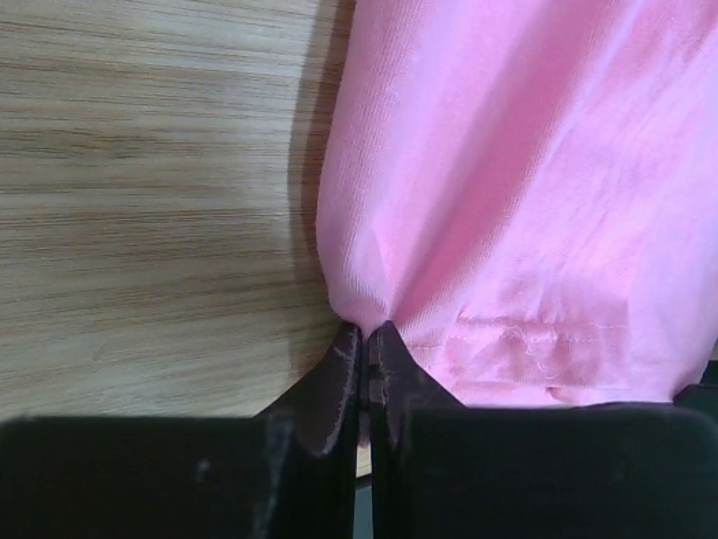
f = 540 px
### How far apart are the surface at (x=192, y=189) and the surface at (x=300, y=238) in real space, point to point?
2.8 centimetres.

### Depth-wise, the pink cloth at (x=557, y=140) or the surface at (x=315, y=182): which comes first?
The surface at (x=315, y=182).

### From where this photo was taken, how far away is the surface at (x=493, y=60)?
13.5 centimetres.

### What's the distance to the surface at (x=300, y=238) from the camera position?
13.0 centimetres.

